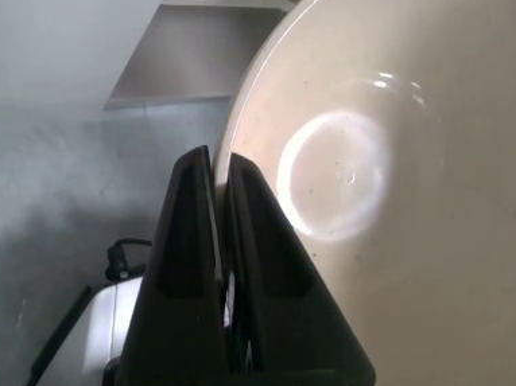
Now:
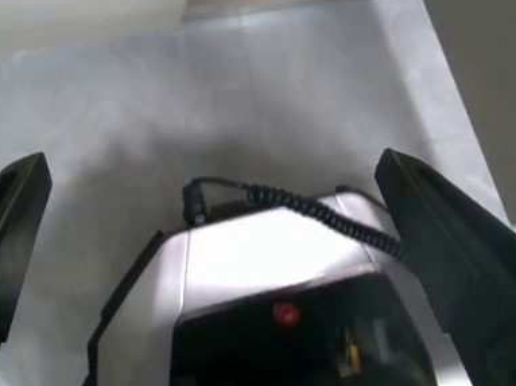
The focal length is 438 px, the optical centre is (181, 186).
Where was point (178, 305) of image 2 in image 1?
[107, 353]
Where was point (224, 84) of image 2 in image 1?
[134, 162]
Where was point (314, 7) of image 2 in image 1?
[206, 104]
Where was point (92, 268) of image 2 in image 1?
[8, 335]
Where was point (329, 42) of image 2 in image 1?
[218, 131]
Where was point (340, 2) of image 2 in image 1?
[225, 100]
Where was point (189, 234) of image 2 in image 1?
[116, 287]
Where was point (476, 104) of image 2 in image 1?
hidden
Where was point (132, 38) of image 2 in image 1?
[53, 120]
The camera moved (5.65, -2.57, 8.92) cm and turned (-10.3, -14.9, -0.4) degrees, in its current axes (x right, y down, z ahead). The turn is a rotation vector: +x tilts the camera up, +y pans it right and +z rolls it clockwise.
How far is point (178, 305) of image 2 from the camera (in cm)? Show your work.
Same point in image 1: (107, 353)
Lens distortion: small
Without the rotation = (107, 353) rotated by (10.3, 14.9, 0.4) degrees = (222, 266)
Disparity in x = 222 - 178 = 44 px
Pixels from centre = 222 - 181 = 41 px
Depth = (focal length × move right - pixels from centre × move ahead) / disparity = (438 × 5.65 - 41 × 8.92) / 44 = (2474.7 - 365.72) / 44 = 2108.98 / 44 = 47.9 cm
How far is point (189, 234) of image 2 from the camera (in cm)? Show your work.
Same point in image 1: (116, 287)
Lens distortion: small
Without the rotation = (116, 287) rotated by (10.3, 14.9, 0.4) degrees = (231, 206)
Disparity in x = 231 - 189 = 42 px
Pixels from centre = 231 - 181 = 50 px
Depth = (focal length × move right - pixels from centre × move ahead) / disparity = (438 × 5.65 - 50 × 8.92) / 42 = (2474.7 - 446) / 42 = 2028.7 / 42 = 48.3 cm
